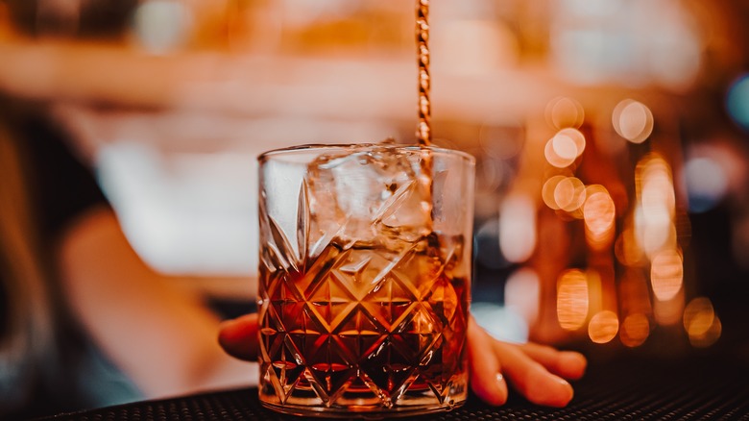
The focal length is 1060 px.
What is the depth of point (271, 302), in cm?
43.9
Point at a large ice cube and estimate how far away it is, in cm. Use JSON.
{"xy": [367, 197], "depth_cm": 42.0}
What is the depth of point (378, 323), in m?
0.416
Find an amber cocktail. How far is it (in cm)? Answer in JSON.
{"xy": [364, 279], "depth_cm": 42.0}
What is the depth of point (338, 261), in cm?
42.2
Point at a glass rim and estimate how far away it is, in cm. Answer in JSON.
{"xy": [361, 147], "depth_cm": 41.8}
